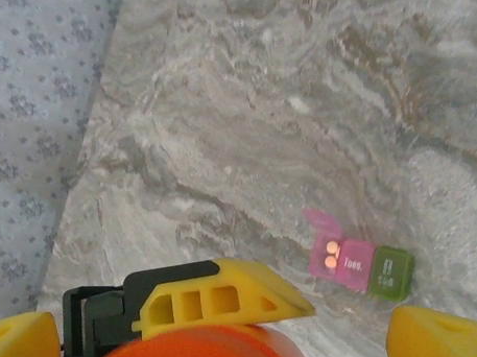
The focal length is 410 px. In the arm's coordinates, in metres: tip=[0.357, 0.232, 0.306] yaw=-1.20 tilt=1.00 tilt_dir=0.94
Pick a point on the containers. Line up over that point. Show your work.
Containers: at (363, 265)
Where the gripper would land: (223, 329)
Offset right in the image ~ -0.070 m (measured in the arm's xy plane; from this camera angle, the point appears right of the landing spot)
Offset up in the image ~ 0.044 m
Image right, in the arm's axes = (cos(yaw), sin(yaw)) = (cos(-1.20), sin(-1.20)) = (0.362, -0.932)
Image up, in the arm's axes = (-sin(yaw), cos(yaw)) = (0.932, 0.362)
Move = offset right * image right + offset up * image up = -0.070 * (0.362, -0.932) + 0.044 * (0.932, 0.362) = (0.016, 0.081) m
Goal = tip + move = (0.357, 0.232) + (0.016, 0.081) = (0.373, 0.313) m
Distance to move = sqrt(0.016**2 + 0.081**2) = 0.083 m
Lined up before moving (within 0.02 m)? 0.083 >= 0.02, so no
